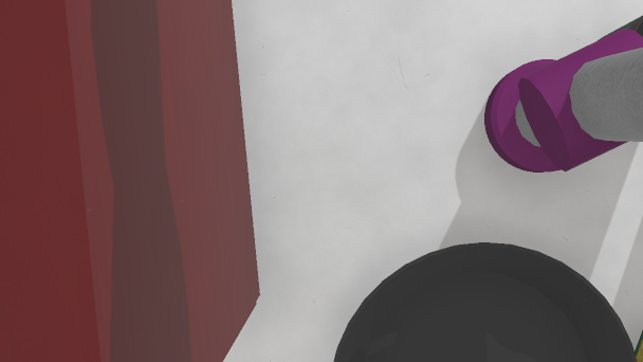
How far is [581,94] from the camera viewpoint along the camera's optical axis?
0.498 metres

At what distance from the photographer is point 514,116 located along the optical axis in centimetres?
66.2

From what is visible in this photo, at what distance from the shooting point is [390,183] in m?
0.697

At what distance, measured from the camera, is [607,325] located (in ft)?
2.165

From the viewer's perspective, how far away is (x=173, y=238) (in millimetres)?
336

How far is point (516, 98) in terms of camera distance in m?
0.662

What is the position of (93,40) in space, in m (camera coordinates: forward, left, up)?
(0.242, 0.064, 0.039)

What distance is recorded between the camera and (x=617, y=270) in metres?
0.695

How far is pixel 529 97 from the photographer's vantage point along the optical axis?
1.811 ft

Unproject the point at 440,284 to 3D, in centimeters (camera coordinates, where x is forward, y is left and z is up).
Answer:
(69.2, -9.6, -8.4)

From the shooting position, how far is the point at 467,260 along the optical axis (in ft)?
2.204

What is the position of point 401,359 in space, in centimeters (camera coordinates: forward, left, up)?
(69.1, -6.5, -14.5)
